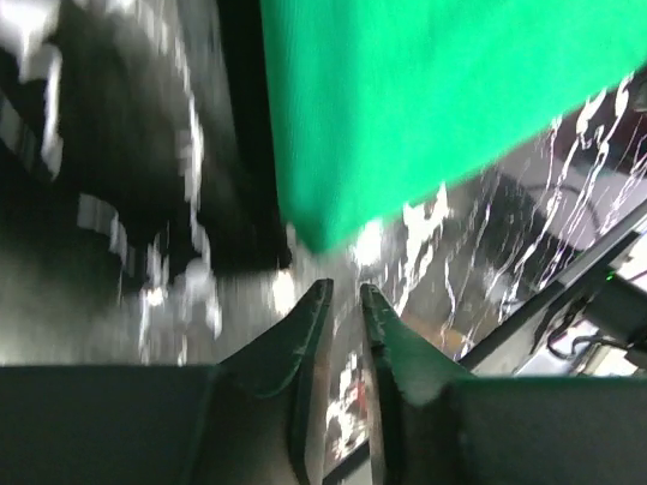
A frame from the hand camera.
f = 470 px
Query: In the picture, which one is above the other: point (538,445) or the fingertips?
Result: the fingertips
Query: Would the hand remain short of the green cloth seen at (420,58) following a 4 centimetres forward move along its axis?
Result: no
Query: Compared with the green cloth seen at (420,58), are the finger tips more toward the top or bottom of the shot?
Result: bottom
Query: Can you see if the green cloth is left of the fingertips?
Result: no
